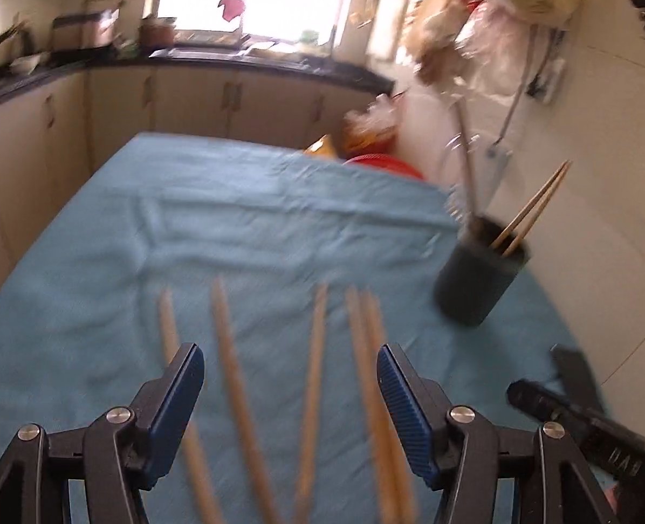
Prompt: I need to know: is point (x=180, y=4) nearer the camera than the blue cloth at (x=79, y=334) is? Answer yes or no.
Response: no

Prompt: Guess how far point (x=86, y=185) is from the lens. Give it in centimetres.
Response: 35.7 centimetres from the camera.

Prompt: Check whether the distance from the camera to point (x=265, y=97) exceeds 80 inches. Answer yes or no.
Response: no

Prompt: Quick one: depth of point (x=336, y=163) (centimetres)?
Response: 60.9 centimetres or so.

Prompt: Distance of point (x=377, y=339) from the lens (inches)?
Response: 11.6 inches from the camera.

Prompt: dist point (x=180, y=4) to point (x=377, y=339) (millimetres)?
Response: Around 2149 millimetres.

